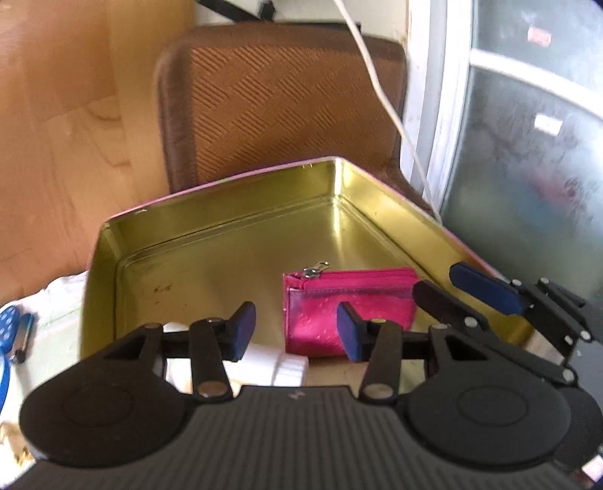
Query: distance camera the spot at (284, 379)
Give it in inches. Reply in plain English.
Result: Looking through the camera, the spot at (284, 379) is about 6.1 in away.
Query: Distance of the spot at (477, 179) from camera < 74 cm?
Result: Yes.
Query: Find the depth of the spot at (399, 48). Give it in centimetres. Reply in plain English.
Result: The camera sees the spot at (399, 48) at a depth of 33.3 cm.
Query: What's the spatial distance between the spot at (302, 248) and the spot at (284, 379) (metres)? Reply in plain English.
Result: The actual distance between the spot at (302, 248) and the spot at (284, 379) is close to 0.187 m.
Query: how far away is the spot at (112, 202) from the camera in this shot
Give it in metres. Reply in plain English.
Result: In this image, the depth of the spot at (112, 202) is roughly 0.288 m.
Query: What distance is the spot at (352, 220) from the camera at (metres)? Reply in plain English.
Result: Relative to the camera, the spot at (352, 220) sits at a depth of 0.361 m.
